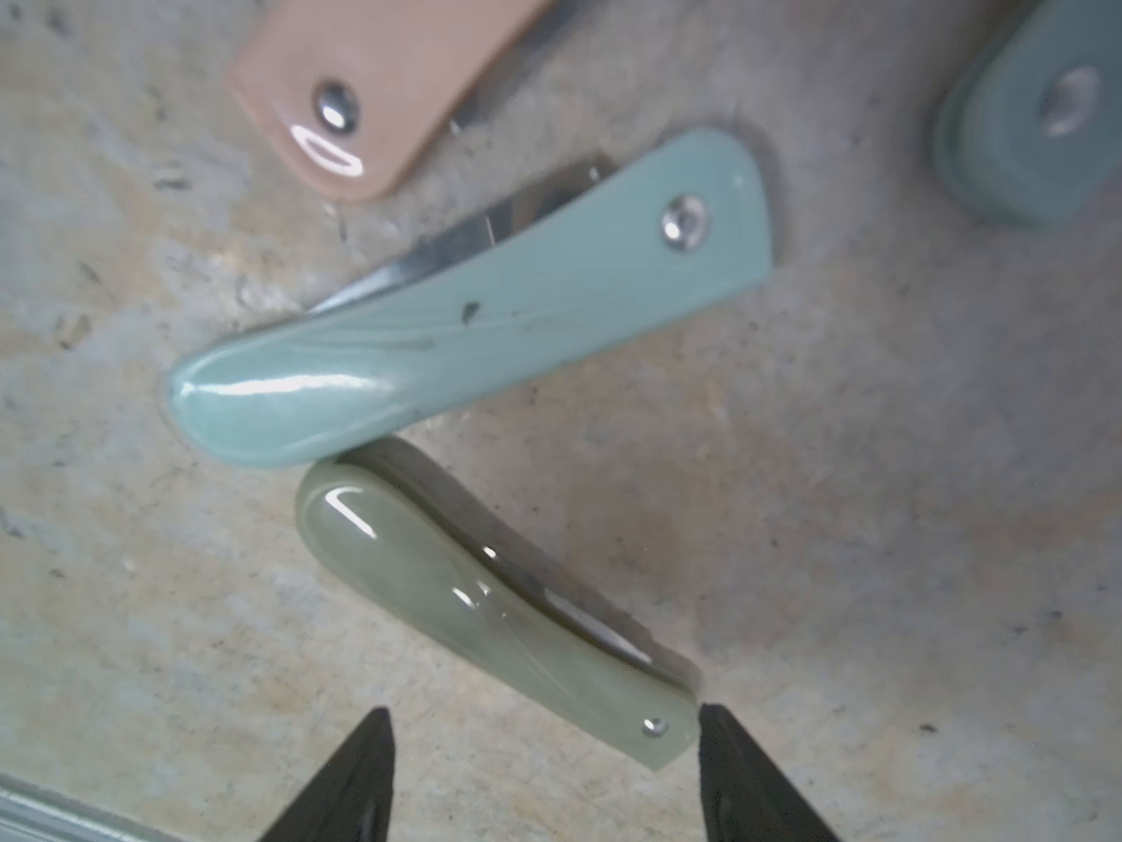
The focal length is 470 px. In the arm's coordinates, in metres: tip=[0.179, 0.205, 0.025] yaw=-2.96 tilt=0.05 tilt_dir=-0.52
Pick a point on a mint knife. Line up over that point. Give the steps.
Mint knife: at (470, 343)
Where the gripper would land: (555, 684)
Gap right in the image ≈ -0.014 m
Gap up in the image ≈ 0.069 m
Image right, in the arm's axes = (cos(yaw), sin(yaw)) = (cos(-2.96), sin(-2.96)) = (-0.984, -0.181)
Image up, in the arm's axes = (-sin(yaw), cos(yaw)) = (0.181, -0.984)
Move = gap right · image right + gap up · image up = -0.014 · (-0.984, -0.181) + 0.069 · (0.181, -0.984) = (0.026, -0.065) m
Target = tip + move = (0.179, 0.205) + (0.026, -0.065) = (0.205, 0.140) m
Distance to move = √(0.026² + (-0.065)²) = 0.070 m
Lined up before the move (within 0.02 m)? 0.070 ≥ 0.02, so no
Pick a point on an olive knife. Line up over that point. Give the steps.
Olive knife: at (491, 619)
Where the gripper would land: (555, 684)
Gap right in the image ≈ -0.013 m
Gap up in the image ≈ 0.017 m
Image right, in the arm's axes = (cos(yaw), sin(yaw)) = (cos(-2.96), sin(-2.96)) = (-0.984, -0.181)
Image up, in the arm's axes = (-sin(yaw), cos(yaw)) = (0.181, -0.984)
Move = gap right · image right + gap up · image up = -0.013 · (-0.984, -0.181) + 0.017 · (0.181, -0.984) = (0.016, -0.014) m
Target = tip + move = (0.179, 0.205) + (0.016, -0.014) = (0.195, 0.191) m
Distance to move = √(0.016² + (-0.014)²) = 0.021 m
Lined up before the move (within 0.02 m)? 0.021 ≥ 0.02, so no
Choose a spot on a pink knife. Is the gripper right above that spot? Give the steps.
Pink knife: at (367, 87)
Where the gripper would land: (555, 684)
Gap right in the image ≈ -0.025 m
Gap up in the image ≈ 0.099 m
Image right, in the arm's axes = (cos(yaw), sin(yaw)) = (cos(-2.96), sin(-2.96)) = (-0.984, -0.181)
Image up, in the arm's axes = (-sin(yaw), cos(yaw)) = (0.181, -0.984)
Move = gap right · image right + gap up · image up = -0.025 · (-0.984, -0.181) + 0.099 · (0.181, -0.984) = (0.043, -0.093) m
Target = tip + move = (0.179, 0.205) + (0.043, -0.093) = (0.222, 0.112) m
Distance to move = √(0.043² + (-0.093)²) = 0.102 m
Lined up (within 0.02 m)? 0.102 ≥ 0.02, so no
